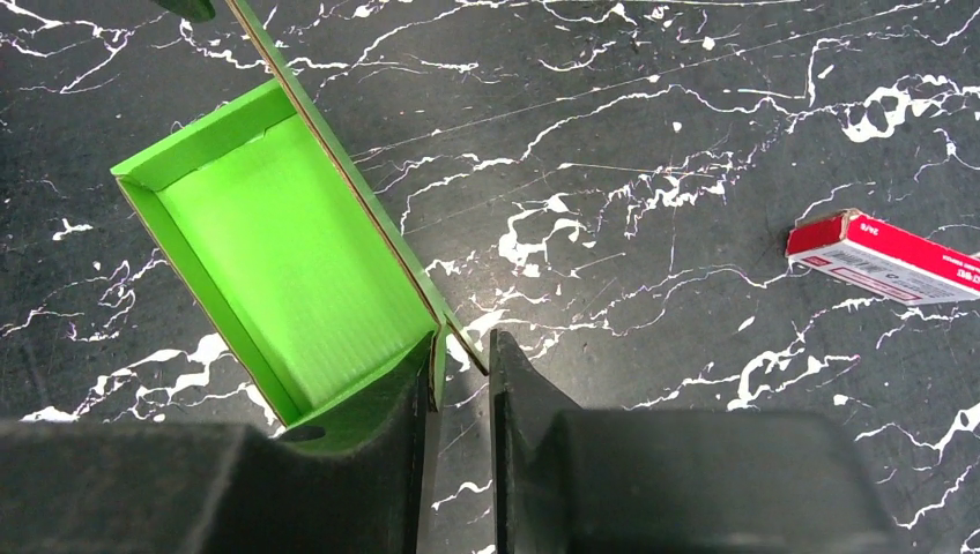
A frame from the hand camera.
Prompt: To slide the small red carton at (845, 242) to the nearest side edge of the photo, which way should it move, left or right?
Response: Right.

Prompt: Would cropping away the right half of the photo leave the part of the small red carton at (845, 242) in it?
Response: No.

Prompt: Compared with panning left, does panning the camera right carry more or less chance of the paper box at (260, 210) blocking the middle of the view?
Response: Less.

